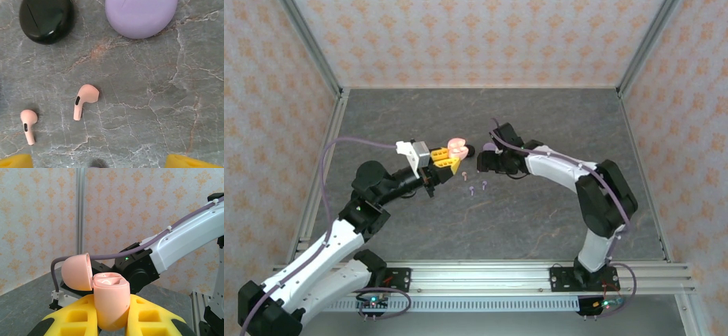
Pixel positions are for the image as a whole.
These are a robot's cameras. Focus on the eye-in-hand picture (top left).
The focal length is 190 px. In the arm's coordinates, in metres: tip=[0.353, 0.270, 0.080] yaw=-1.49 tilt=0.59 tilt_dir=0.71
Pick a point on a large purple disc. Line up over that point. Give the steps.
Large purple disc: pixel (141, 5)
Spot straight below the gripper: (126, 136)
Offset right in the picture ≈ 0.016 m
Offset up in the picture ≈ 0.093 m
Picture right, in the arm's axes = (cos(yaw), sin(yaw)) = (cos(-1.49), sin(-1.49)) = (0.081, -0.997)
Picture up, in the arm's axes = (-sin(yaw), cos(yaw)) = (0.997, 0.081)
Move = offset right * picture right + offset up * picture up = 0.016 * (0.081, -0.997) + 0.093 * (0.997, 0.081) = (0.094, -0.008) m
New position = tip + move = (0.353, 0.270) + (0.094, -0.008) = (0.447, 0.262) m
Length of the move = sqrt(0.094^2 + (-0.008)^2) = 0.094 m
Lined up to begin with (within 0.02 m)? 0.094 >= 0.02, so no
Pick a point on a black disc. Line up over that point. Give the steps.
Black disc: pixel (46, 13)
Spot straight below the gripper: (126, 136)
Offset right in the picture ≈ -0.058 m
Offset up in the picture ≈ 0.098 m
Picture right, in the arm's axes = (cos(yaw), sin(yaw)) = (cos(-1.49), sin(-1.49)) = (0.081, -0.997)
Picture up, in the arm's axes = (-sin(yaw), cos(yaw)) = (0.997, 0.081)
Move = offset right * picture right + offset up * picture up = -0.058 * (0.081, -0.997) + 0.098 * (0.997, 0.081) = (0.093, 0.066) m
New position = tip + move = (0.353, 0.270) + (0.093, 0.066) = (0.446, 0.336) m
Length of the move = sqrt(0.093^2 + 0.066^2) = 0.114 m
Lined up to begin with (within 0.02 m)? 0.114 >= 0.02, so no
